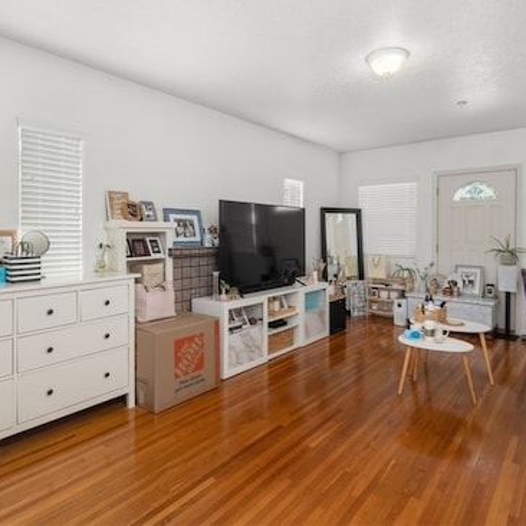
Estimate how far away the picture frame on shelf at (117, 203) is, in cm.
326.4
